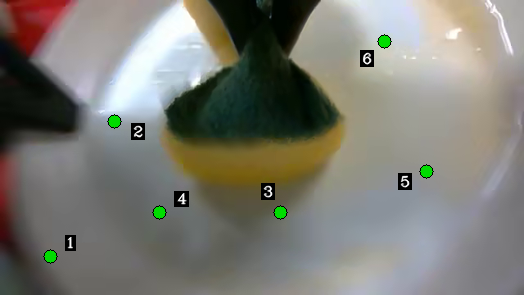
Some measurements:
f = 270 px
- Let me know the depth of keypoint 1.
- 3.8 inches
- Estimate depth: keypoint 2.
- 4.6 inches
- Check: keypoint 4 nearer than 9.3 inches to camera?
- yep
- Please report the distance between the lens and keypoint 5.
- 3.3 inches
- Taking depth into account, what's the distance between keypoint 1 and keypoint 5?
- 5.3 inches
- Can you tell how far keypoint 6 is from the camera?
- 4.0 inches
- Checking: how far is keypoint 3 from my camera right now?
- 3.4 inches
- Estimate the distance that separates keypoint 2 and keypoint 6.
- 4.6 inches
